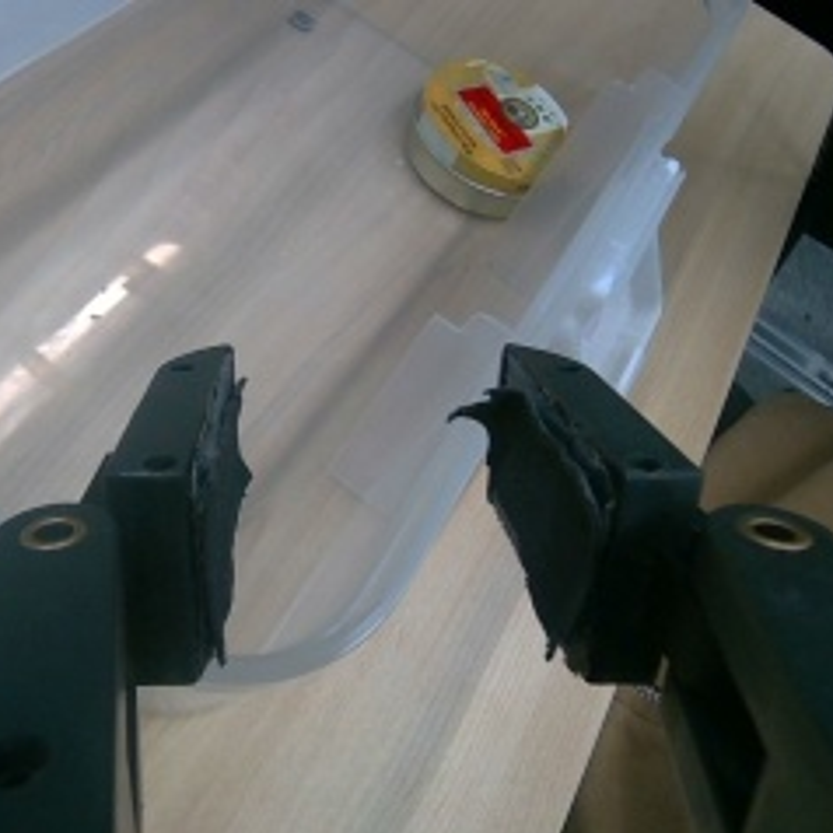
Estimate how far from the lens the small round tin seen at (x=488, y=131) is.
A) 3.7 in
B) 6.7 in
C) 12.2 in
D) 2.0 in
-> C
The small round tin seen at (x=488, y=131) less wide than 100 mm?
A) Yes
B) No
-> A
